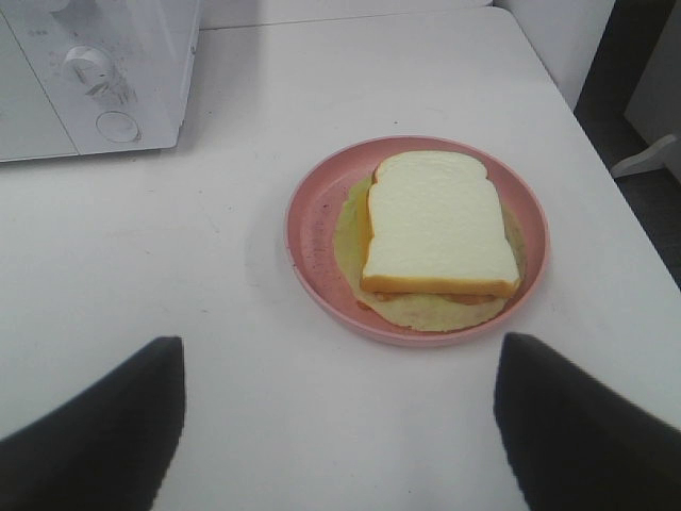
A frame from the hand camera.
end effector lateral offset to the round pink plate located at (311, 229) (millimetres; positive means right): -18
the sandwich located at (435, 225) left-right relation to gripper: right
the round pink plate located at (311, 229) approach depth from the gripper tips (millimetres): 320
